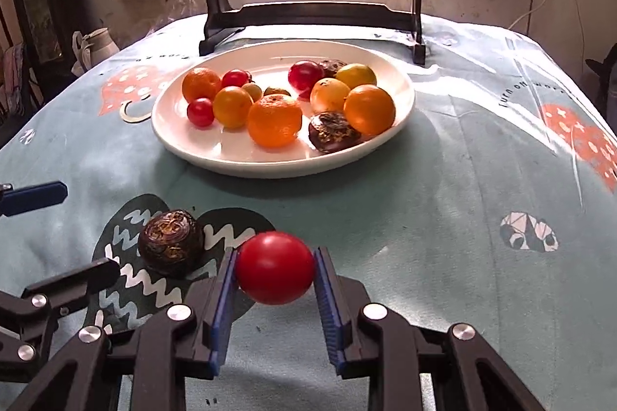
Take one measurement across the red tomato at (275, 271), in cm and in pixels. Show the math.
Real span: about 2.9 cm
Edges: (275, 231), (275, 305)
Apparent span = 305 - 231 = 74 px
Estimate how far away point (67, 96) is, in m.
0.41
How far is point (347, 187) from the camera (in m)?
0.21
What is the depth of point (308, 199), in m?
0.21
